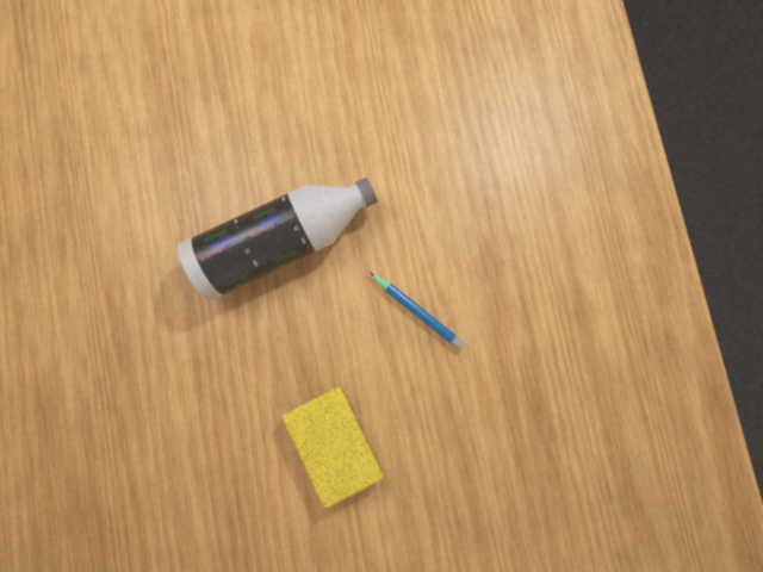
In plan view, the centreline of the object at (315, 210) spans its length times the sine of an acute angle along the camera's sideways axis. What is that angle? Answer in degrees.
63 degrees.
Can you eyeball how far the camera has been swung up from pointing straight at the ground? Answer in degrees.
7 degrees.
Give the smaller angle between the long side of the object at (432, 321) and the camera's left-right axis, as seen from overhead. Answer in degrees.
39 degrees.
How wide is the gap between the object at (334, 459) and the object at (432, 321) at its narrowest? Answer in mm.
112 millimetres.
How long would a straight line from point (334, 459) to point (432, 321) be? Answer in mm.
178 millimetres.
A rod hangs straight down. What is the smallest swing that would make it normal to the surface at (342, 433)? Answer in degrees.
0 degrees.
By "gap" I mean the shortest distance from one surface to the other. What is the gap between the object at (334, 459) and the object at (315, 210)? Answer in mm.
141 millimetres.
